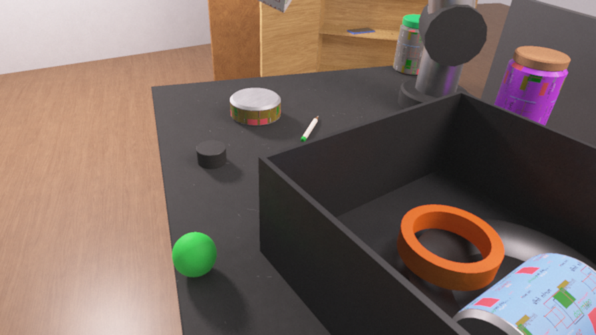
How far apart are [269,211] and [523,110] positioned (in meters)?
0.44

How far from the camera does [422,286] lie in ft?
1.25

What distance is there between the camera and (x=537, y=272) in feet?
1.01

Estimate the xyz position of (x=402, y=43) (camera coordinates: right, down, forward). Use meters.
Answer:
(0.222, -0.265, 0.864)

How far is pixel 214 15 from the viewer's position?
2600 millimetres

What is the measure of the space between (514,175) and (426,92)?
272mm

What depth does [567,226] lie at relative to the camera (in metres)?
0.45

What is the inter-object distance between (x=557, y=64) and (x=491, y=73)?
534 millimetres

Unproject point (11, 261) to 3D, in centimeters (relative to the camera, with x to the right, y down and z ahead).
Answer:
(-104.7, 34.4, 148.0)

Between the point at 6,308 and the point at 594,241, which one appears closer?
the point at 594,241

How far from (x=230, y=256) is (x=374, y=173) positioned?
19.4 centimetres

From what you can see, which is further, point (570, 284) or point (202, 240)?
point (202, 240)

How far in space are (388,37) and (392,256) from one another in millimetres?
2069

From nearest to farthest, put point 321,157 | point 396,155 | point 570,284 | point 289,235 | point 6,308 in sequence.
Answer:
point 570,284, point 289,235, point 321,157, point 396,155, point 6,308

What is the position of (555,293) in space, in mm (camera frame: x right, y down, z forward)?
(183, 89, 287)

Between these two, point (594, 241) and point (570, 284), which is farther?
point (594, 241)

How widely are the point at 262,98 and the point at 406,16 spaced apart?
1.318 feet

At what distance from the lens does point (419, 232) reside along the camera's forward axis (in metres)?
0.46

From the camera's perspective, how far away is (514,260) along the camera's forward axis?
429mm

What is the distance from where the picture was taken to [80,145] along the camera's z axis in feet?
7.09

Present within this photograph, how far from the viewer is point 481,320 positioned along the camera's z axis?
0.906 ft

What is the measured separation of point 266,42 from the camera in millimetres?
2112

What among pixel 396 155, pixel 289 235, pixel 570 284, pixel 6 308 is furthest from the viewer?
pixel 6 308
